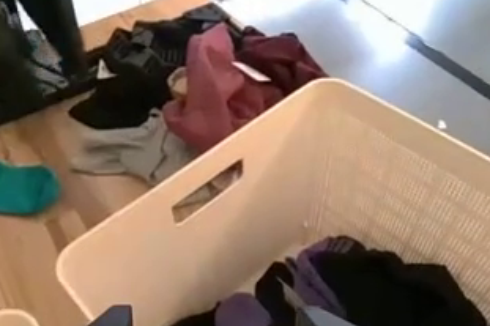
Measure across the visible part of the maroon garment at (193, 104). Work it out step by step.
Real span: about 11.5 cm
Edges: (169, 126), (236, 68)
Span in the image = sqrt((236 - 169)^2 + (126 - 68)^2) = 89 px
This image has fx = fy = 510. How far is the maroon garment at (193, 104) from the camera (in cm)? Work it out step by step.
Depth = focal length * real span / span in the image = 510 * 11.5 / 89 = 65.9 cm
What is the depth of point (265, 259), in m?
0.552
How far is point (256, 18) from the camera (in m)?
2.430
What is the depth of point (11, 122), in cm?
79.0
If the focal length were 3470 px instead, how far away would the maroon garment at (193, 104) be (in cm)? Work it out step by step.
Depth = focal length * real span / span in the image = 3470 * 11.5 / 89 = 448.4 cm
